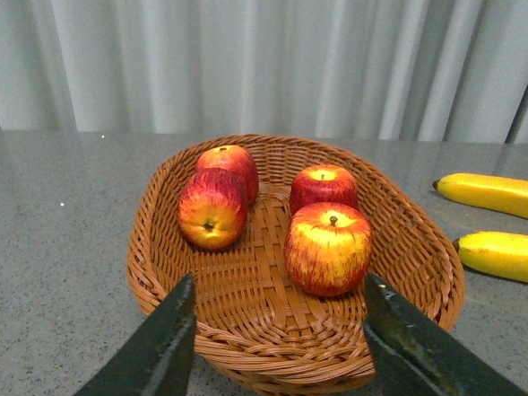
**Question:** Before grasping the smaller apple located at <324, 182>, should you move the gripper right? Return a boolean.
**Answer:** True

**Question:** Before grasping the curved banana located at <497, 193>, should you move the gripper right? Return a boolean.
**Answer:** True

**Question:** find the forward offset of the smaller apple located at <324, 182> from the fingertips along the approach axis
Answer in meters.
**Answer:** 0.221 m or so.

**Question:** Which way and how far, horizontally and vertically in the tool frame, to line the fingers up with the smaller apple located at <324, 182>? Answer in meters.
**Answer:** The in-plane displacement from the gripper axis to the smaller apple located at <324, 182> amounts to 0.069 m right and 0.081 m down.

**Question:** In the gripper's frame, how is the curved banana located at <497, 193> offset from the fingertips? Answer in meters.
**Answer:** Move the gripper 0.302 m right, 0.134 m down and 0.300 m forward.

